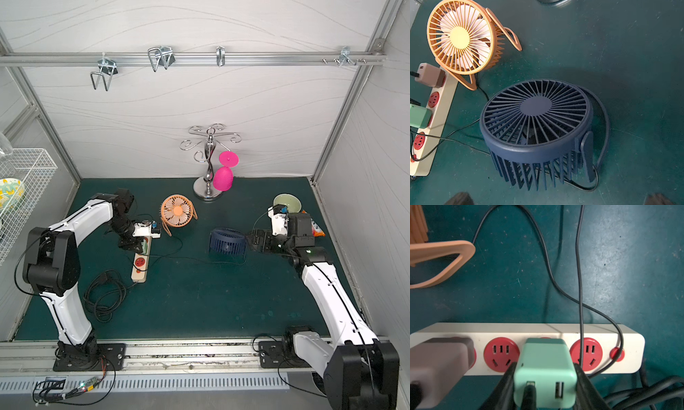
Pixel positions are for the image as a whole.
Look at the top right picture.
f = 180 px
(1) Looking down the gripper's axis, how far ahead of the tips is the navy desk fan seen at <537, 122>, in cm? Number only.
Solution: 10.3
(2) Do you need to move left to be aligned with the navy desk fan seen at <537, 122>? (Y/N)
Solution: Y
